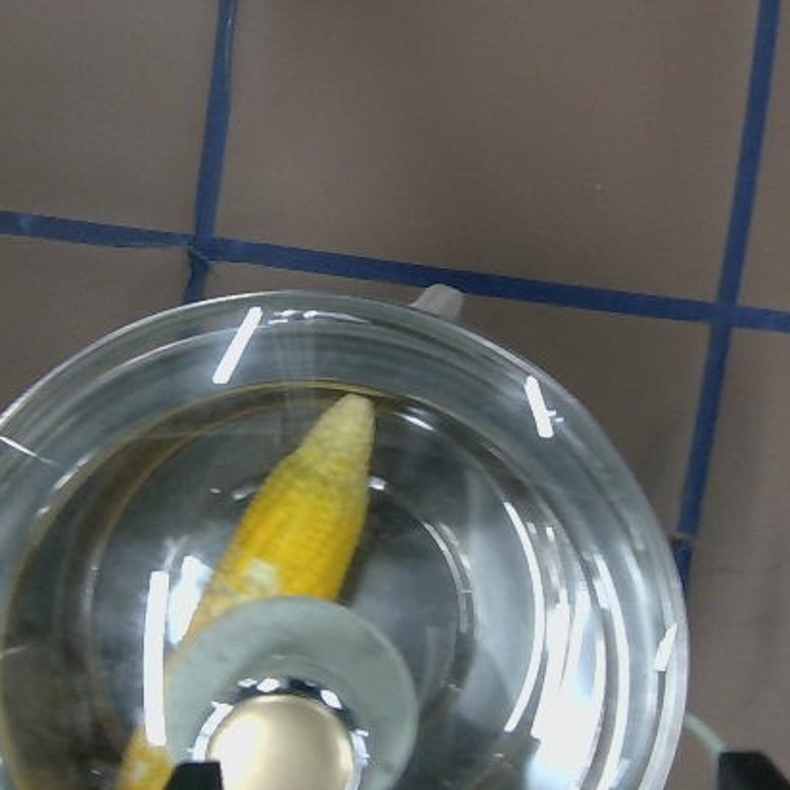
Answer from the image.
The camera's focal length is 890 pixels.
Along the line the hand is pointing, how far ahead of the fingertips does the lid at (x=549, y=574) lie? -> 17.5 cm
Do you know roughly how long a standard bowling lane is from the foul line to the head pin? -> It is 60 feet, or about 18.3 metres.
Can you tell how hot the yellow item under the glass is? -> No, I can't tell its temperature from a photo.
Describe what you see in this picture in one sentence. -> A clear glass lid with a round knob covers a pot holding a yellow ear of corn, on a brown surface marked with a grid of blue tape.
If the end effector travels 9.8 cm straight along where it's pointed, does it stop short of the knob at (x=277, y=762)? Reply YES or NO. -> NO
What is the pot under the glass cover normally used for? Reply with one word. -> Cooking
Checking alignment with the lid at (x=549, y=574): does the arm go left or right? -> Right
